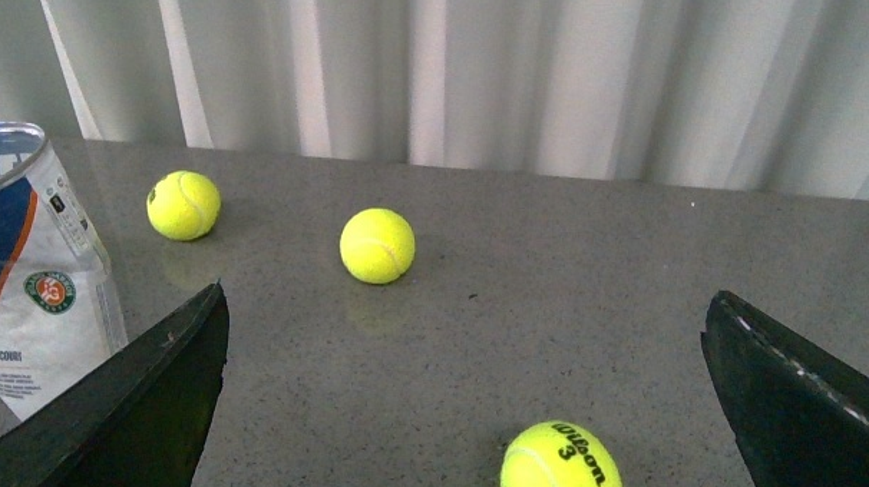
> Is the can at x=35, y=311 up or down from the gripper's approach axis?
Down.
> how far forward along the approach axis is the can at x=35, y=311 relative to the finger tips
Roughly 136 millimetres.
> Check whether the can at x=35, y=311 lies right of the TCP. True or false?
false
